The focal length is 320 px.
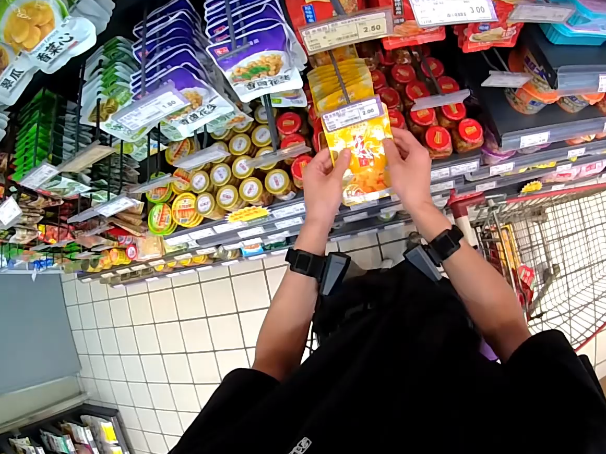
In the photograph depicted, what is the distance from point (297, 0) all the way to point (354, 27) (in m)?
0.143

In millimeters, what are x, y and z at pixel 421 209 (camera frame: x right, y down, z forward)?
(181, -27, 471)

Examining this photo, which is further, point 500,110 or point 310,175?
point 500,110

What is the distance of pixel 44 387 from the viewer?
156.0 centimetres

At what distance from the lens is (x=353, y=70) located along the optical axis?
53.4 cm

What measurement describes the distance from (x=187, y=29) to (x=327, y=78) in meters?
0.265

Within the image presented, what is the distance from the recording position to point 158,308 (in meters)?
1.850

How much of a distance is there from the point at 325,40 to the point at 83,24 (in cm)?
26.1

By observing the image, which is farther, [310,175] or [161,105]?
[310,175]

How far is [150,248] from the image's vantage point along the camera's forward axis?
138.2 centimetres

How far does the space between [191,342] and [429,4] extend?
6.259 ft

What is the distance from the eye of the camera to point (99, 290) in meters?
1.940

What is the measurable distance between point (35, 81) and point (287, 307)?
0.734 m

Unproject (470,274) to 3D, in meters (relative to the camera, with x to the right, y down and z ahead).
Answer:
(0.251, 0.068, 0.432)

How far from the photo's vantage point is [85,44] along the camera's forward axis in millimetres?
248

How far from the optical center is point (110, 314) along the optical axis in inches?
74.87

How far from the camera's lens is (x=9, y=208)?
407 mm

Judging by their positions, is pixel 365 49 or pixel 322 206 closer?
pixel 322 206

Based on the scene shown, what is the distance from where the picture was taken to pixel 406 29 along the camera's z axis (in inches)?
16.54

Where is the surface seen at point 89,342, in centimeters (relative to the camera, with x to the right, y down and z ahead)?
(-160.0, 86.3, 192.9)

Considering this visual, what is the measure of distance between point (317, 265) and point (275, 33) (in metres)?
0.346
